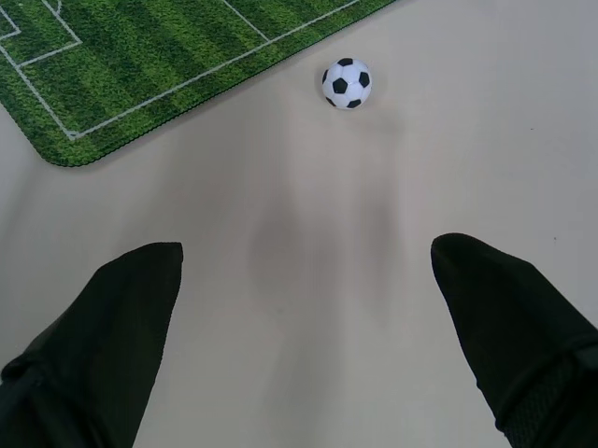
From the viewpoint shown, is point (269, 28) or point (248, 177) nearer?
point (248, 177)

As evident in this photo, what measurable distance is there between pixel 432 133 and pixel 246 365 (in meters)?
0.138

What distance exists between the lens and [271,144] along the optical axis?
0.170 meters

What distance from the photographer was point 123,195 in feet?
0.498

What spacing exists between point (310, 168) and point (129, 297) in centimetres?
11.2

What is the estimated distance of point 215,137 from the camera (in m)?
0.168

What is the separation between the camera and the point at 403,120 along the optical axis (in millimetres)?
184

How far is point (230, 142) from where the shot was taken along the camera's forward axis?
168 mm

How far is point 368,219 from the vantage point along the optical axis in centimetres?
15.7

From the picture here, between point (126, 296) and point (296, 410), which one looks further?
point (296, 410)

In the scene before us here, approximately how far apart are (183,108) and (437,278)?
0.438ft

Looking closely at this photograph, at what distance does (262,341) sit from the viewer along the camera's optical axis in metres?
0.130

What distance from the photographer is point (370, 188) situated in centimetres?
16.4

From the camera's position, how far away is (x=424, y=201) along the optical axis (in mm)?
163

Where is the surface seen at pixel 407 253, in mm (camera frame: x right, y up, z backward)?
(47, -12, -151)

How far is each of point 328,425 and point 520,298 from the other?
0.267 feet

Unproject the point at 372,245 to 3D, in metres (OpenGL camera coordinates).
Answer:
(0.032, -0.009, -0.151)

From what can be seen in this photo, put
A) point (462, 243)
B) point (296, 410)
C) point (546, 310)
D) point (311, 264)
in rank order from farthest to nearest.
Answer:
point (311, 264) > point (296, 410) > point (462, 243) > point (546, 310)

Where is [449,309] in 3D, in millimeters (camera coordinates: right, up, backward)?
(39, -22, -93)

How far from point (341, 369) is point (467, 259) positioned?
0.216 feet

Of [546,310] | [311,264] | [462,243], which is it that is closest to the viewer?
[546,310]

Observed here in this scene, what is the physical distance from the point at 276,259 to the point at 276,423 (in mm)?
57

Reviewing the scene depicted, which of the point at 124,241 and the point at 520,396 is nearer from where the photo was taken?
the point at 520,396
